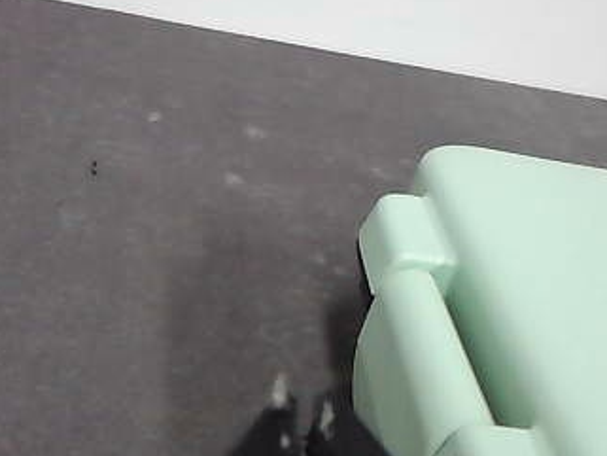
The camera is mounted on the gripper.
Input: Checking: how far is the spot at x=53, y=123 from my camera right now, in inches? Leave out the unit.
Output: 19.3
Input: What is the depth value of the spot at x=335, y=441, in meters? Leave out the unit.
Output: 0.102
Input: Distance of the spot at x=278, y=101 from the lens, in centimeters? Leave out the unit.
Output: 59.7
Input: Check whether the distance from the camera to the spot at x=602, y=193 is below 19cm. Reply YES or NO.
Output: NO
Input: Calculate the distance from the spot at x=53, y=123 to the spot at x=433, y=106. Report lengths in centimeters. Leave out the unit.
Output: 29.8
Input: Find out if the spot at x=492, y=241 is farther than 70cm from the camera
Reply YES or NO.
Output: NO
